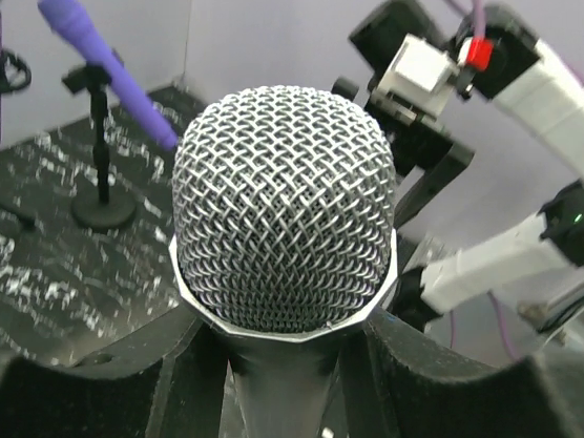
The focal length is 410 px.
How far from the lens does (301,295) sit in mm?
82

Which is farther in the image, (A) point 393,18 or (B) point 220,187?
(A) point 393,18

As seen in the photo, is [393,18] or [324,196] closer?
[324,196]

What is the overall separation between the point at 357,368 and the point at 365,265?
2.4 centimetres

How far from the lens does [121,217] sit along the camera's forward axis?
722 millimetres

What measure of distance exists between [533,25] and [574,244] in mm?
374

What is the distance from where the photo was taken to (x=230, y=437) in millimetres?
547

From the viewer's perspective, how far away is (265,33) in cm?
90.0

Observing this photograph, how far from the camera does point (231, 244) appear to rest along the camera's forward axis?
7.6cm

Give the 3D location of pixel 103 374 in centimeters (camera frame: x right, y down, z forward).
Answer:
(-1.9, 1.6, 4.1)

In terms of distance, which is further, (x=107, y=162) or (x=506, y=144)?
(x=506, y=144)

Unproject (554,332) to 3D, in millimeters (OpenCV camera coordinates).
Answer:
(536, 232, 830)

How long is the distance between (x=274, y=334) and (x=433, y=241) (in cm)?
90.3

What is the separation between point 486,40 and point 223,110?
364 mm

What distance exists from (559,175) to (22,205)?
936mm

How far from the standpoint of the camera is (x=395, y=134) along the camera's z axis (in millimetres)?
386

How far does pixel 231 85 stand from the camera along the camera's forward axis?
3.354ft

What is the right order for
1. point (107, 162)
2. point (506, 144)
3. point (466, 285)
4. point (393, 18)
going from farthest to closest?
point (506, 144) → point (107, 162) → point (466, 285) → point (393, 18)

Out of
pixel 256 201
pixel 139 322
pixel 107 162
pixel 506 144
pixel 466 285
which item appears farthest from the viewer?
pixel 506 144

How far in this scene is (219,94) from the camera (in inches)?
41.86

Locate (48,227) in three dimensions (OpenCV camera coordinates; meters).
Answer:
(-0.410, 0.014, 0.685)

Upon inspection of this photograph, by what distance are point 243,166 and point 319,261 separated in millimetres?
23

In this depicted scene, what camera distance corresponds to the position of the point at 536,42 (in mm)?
379
